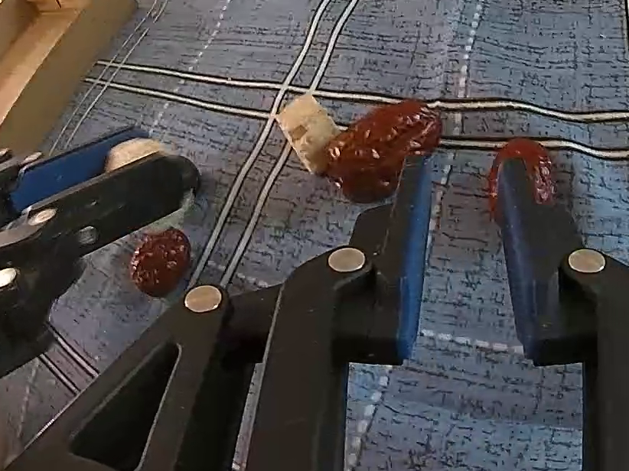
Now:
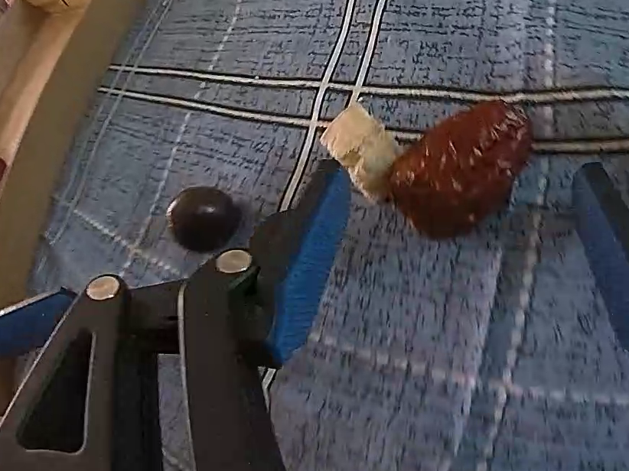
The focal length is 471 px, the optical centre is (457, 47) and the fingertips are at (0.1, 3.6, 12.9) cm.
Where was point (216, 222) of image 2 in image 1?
[179, 182]
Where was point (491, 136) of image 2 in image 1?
[406, 122]
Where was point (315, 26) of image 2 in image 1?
[282, 42]
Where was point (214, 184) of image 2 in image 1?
[183, 158]
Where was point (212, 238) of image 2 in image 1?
[175, 196]
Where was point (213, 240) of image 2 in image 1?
[176, 199]
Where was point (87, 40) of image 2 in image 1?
[79, 37]
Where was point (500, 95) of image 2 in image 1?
[422, 102]
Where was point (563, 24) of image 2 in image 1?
[478, 51]
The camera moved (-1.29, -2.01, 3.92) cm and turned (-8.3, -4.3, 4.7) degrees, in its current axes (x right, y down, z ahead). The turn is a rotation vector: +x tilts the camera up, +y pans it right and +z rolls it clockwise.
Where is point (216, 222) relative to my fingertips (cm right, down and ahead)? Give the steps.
In image 1: (179, 182)
Lens distortion: large, but it mostly cancels out here
Corrected for the turn = (179, 182) rotated by (8.3, 4.3, -4.7) degrees = (241, 126)
Disparity in y = 126 − 222 = -96 px
Pixels from centre = 126 − 47 = 79 px
Depth = (focal length × move down − pixels from centre × move ahead) ÷ disparity = (471 × (-2.01) − 79 × 3.92) ÷ (-96) = (-946.71 − 309.68) ÷ (-96) = -1256.39 ÷ (-96) = 13.1 cm
Right of the camera ≈ -7.9 cm
Down from the camera ≈ 5.7 cm
From the fingertips = (right, down, depth) − fingertips = (-7.9, 5.7, 13.1) − (0.1, 3.6, 12.9) = (-8.0, 2.1, 0.2) cm
Between the fingers? no
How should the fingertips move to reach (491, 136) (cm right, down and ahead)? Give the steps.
In image 1: (406, 122)
Lens distortion: small
Corrected for the turn = (406, 122) rotated by (8.3, 4.3, -4.7) degrees = (445, 55)
Disparity in y = 55 − 136 = -81 px
Pixels from centre = 55 − 47 = 8 px
Depth = (focal length × move down − pixels from centre × move ahead) ÷ disparity = (471 × (-2.01) − 8 × 3.92) ÷ (-81) = (-946.71 − 31.36) ÷ (-81) = -978.07 ÷ (-81) = 12.1 cm
Right of the camera = (x − centre x) × depth ÷ focal length = (491 − 457) × 12.1 ÷ 471 = 0.9 cm
Down from the camera = (y − centre y) × depth ÷ focal length = (136 − 47) × 12.1 ÷ 471 = 2.3 cm
From the fingertips = (right, down, depth) − fingertips = (0.9, 2.3, 12.1) − (0.1, 3.6, 12.9) = (0.8, -1.3, -0.8) cm
Between the fingers? maybe
